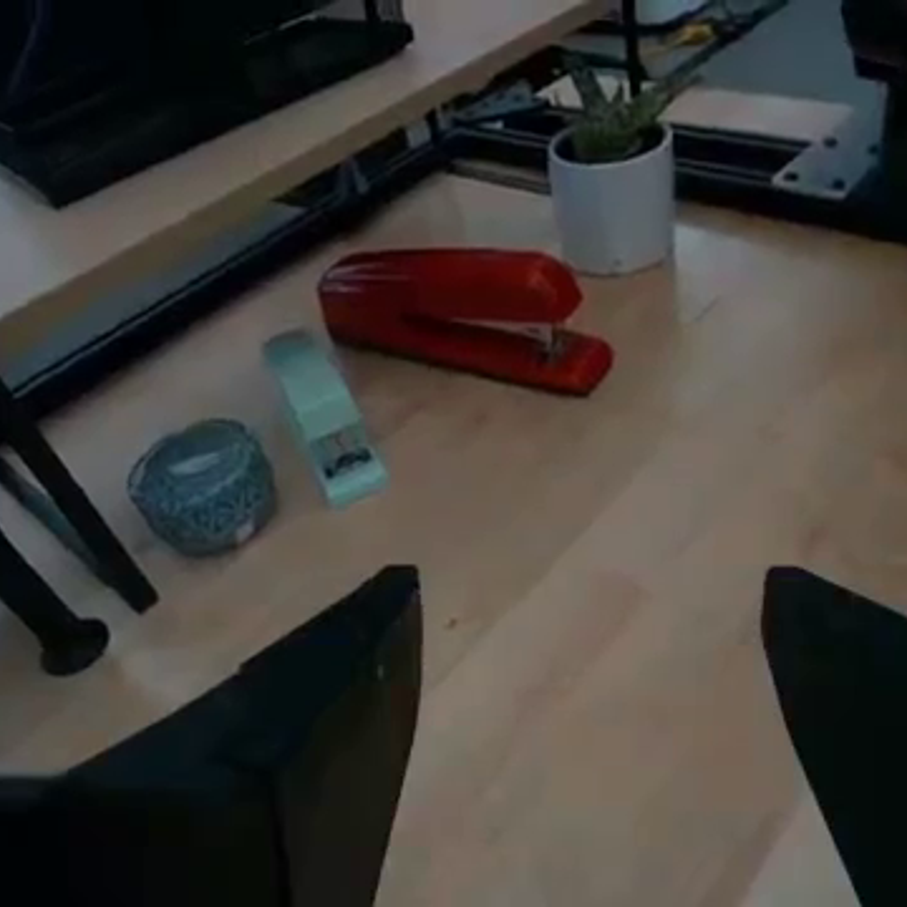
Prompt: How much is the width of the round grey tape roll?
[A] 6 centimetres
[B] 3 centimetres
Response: [A] 6 centimetres

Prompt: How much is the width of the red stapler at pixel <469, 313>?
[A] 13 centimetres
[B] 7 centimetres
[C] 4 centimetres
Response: [B] 7 centimetres

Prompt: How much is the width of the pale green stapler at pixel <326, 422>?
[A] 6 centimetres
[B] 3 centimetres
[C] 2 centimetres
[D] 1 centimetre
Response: [B] 3 centimetres

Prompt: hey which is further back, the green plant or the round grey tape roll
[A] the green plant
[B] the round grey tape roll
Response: [A] the green plant

